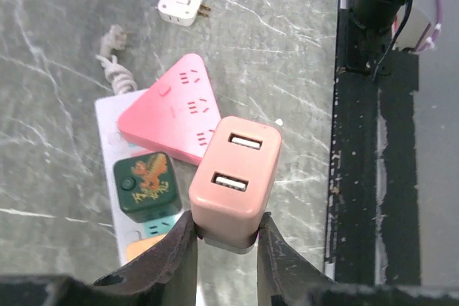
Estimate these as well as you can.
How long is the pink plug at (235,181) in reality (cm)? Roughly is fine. Around 5 cm long.
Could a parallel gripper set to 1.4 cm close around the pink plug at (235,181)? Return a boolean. false
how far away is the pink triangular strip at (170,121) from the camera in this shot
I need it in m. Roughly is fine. 0.37 m.
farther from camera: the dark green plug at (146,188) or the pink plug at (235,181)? The farther one is the dark green plug.
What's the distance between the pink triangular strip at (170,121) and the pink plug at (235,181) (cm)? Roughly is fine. Close to 28 cm.
